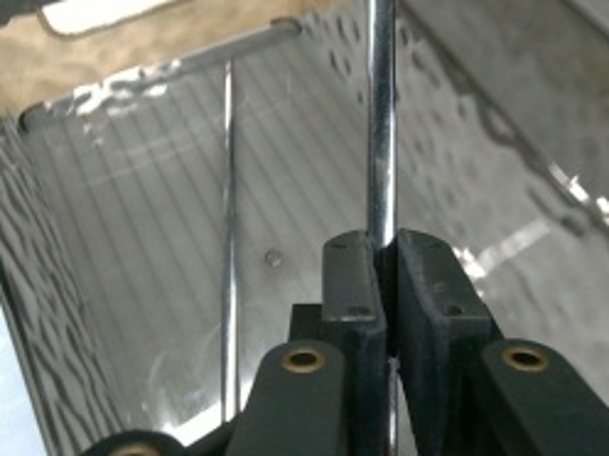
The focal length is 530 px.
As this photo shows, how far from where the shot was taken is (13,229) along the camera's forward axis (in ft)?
0.554

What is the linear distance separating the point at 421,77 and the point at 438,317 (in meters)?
0.148

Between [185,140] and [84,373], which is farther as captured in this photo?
[185,140]

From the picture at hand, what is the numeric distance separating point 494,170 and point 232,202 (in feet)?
0.367

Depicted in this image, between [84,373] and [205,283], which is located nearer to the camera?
[84,373]

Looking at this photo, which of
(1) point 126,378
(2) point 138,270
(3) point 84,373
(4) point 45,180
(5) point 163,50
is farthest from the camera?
(5) point 163,50

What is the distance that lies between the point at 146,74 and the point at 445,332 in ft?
0.800

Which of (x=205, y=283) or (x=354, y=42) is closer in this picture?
(x=205, y=283)

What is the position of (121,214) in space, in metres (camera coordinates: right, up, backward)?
(-0.078, 0.006, -0.235)

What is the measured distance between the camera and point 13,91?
0.839ft

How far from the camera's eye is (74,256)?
22.5 cm

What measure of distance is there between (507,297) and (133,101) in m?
0.196

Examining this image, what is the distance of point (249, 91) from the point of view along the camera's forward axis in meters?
0.269

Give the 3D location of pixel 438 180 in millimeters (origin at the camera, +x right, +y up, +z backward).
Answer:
(56, 20, -220)

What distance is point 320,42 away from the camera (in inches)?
10.83

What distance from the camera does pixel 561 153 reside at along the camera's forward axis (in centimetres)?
22.6

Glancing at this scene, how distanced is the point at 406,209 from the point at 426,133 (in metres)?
0.036

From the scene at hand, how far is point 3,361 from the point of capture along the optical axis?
205 mm

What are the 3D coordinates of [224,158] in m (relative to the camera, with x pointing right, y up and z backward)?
(-0.036, 0.032, -0.249)

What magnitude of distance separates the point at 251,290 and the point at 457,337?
0.152m

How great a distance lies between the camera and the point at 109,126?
0.849ft

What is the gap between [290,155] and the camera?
0.249 m

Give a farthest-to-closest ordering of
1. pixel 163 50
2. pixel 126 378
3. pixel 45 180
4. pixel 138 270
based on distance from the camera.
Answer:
pixel 163 50, pixel 45 180, pixel 138 270, pixel 126 378
